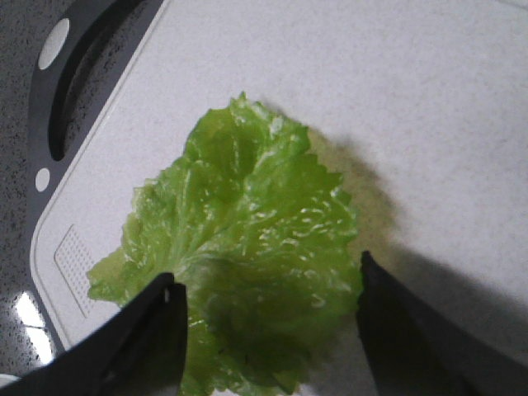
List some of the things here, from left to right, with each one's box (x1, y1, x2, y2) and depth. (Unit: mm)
- white cutting board: [31, 0, 528, 346]; 133 mm
- green lettuce leaf: [88, 94, 361, 396]; 129 mm

